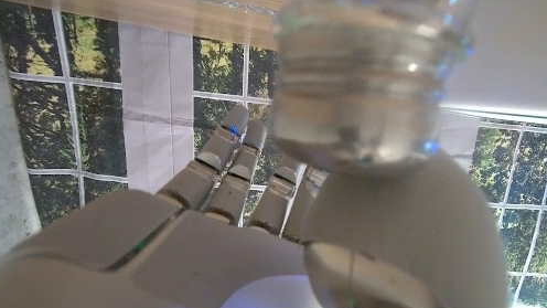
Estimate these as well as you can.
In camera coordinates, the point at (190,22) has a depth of 44 cm.
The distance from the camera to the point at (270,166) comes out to 61 cm.
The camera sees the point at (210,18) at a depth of 39 cm.
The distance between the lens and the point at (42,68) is 58 cm.
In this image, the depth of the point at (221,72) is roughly 57 cm.
